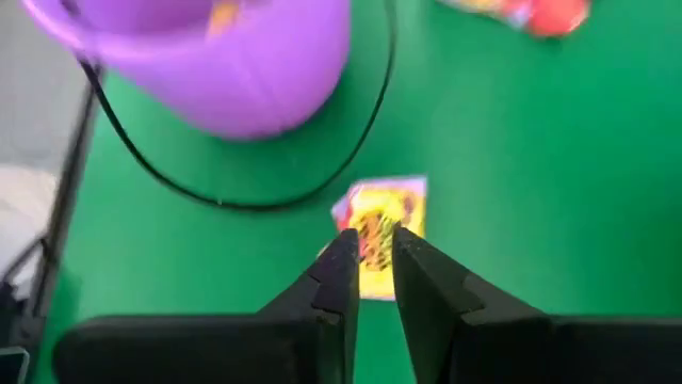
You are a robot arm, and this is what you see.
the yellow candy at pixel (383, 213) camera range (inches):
9.3
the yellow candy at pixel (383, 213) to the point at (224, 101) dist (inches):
4.8
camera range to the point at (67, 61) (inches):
12.6
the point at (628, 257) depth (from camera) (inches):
8.8
